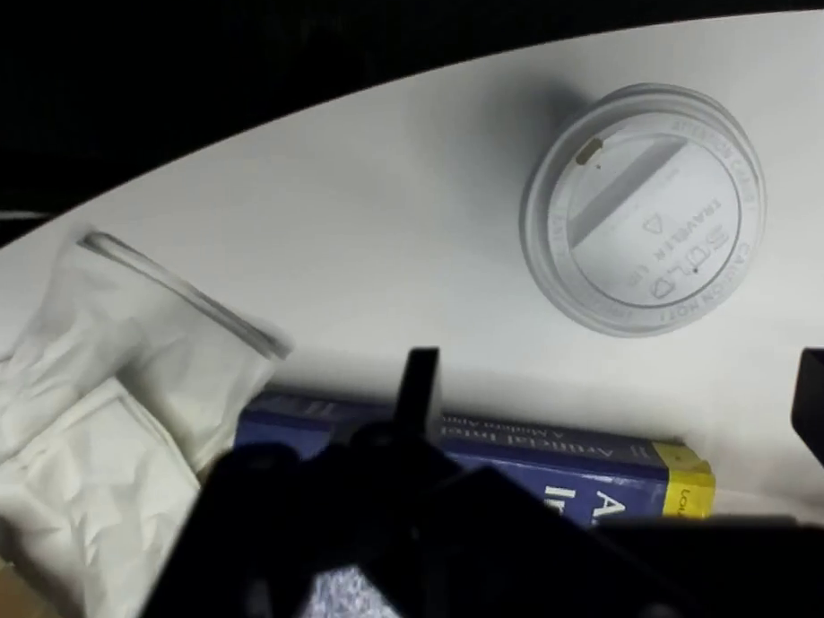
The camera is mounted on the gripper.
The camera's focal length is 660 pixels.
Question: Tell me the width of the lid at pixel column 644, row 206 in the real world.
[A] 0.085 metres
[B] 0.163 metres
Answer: [A] 0.085 metres

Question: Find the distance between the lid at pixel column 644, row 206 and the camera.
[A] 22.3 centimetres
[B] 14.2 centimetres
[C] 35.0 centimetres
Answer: [A] 22.3 centimetres

